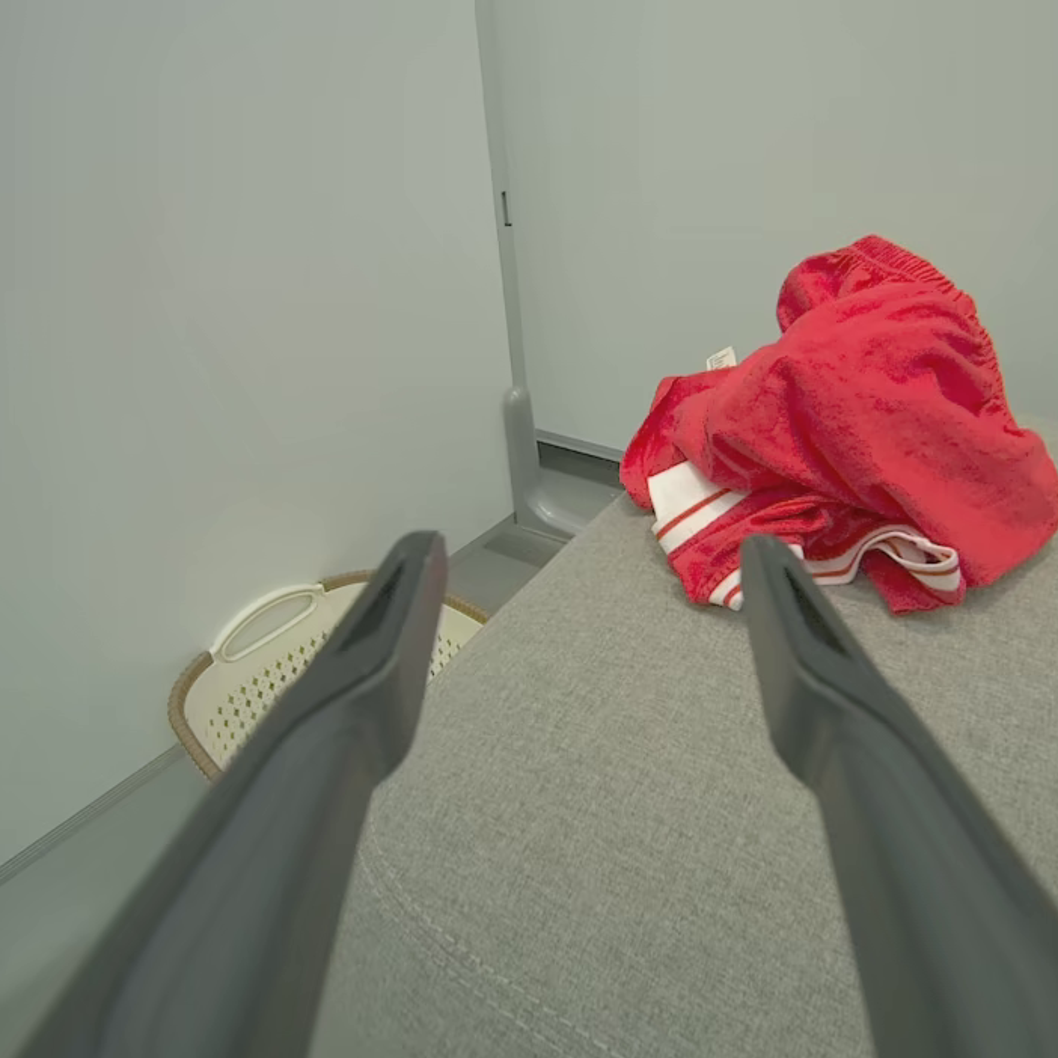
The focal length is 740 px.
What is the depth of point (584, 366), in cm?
105.2
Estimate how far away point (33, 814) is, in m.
0.563
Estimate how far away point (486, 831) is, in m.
0.277
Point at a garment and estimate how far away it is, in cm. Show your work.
Pixel: (843, 446)
Edges: (771, 346), (923, 609)
Apparent size = sqrt((923 - 771)^2 + (609 - 346)^2) = 304 px
Actual size ≈ 13.5 cm
Distance = focal length * actual size / apparent size = 740 * 13.5 / 304 = 32.9 cm
